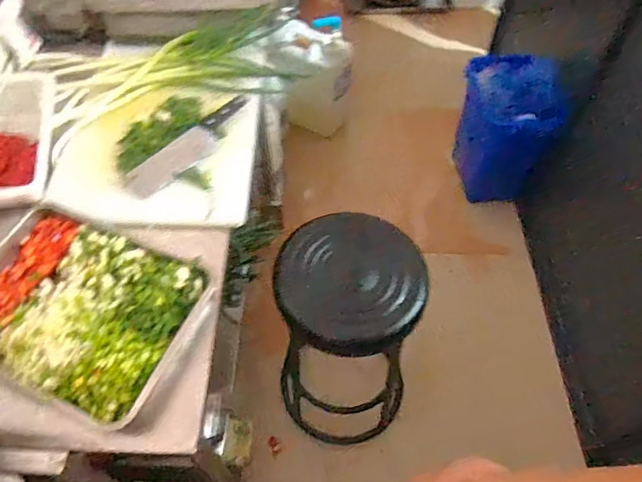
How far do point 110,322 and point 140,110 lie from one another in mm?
500

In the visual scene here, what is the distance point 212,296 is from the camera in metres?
0.797

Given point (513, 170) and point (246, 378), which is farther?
point (513, 170)

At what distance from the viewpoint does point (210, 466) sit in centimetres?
115.6

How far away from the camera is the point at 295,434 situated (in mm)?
1421

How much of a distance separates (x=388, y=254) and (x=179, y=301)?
1.445ft

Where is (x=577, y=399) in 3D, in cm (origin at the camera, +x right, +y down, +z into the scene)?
(76.3, 47.1, 149.8)

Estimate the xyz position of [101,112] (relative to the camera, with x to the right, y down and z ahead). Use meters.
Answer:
(-0.468, -0.273, 1.013)

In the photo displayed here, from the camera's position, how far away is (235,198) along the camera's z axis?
3.005ft

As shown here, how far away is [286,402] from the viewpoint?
4.719ft

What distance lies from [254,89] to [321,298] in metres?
0.492

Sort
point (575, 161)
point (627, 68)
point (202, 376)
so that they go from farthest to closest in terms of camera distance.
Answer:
1. point (575, 161)
2. point (627, 68)
3. point (202, 376)

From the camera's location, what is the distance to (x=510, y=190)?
6.049 feet

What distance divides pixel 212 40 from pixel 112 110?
0.289 meters

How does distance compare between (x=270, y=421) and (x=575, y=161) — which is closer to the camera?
(x=270, y=421)

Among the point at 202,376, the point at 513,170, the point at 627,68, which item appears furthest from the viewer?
the point at 513,170

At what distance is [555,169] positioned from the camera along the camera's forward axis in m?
1.646

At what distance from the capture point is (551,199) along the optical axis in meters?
1.677

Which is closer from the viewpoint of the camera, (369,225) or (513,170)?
(369,225)

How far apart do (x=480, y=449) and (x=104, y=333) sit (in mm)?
1143

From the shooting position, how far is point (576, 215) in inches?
63.11

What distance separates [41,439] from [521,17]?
211.2 cm

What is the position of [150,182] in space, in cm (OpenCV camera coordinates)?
(-32.7, -11.1, 91.8)
